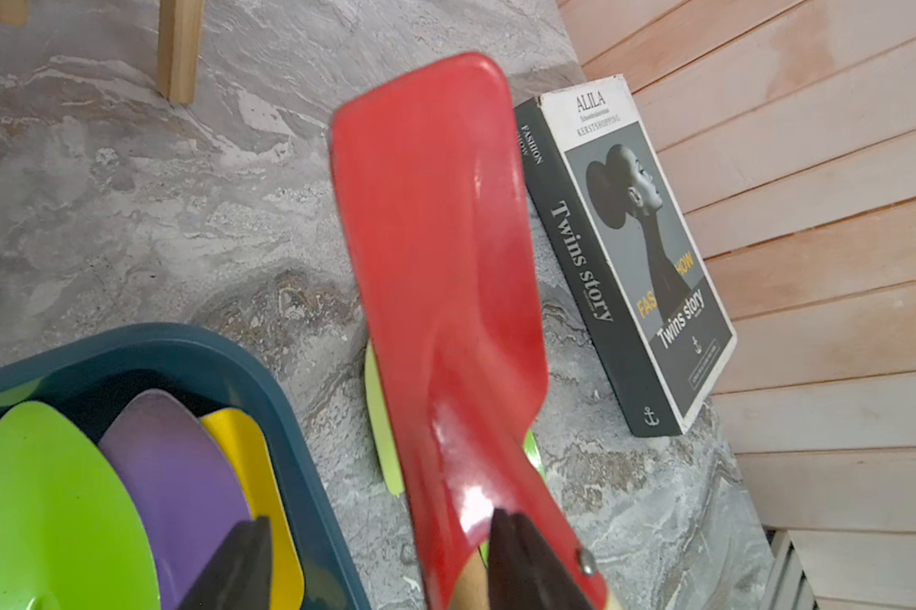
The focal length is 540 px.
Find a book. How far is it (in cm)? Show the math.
Pixel: (641, 285)
Endpoints: (558, 91), (697, 415)
Size in the image = √((697 − 558)² + (415 − 91)²) = 353 px
Real size ≈ 27.0 cm
Depth = focal length × real size ÷ size in the image = 540 × 27.0 ÷ 353 = 41.3 cm
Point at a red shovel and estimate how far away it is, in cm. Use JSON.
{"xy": [423, 139], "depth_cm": 10.5}
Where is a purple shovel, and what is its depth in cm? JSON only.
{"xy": [173, 468], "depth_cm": 19.4}
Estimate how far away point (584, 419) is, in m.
0.408
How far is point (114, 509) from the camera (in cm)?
17.7
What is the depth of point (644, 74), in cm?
58.3
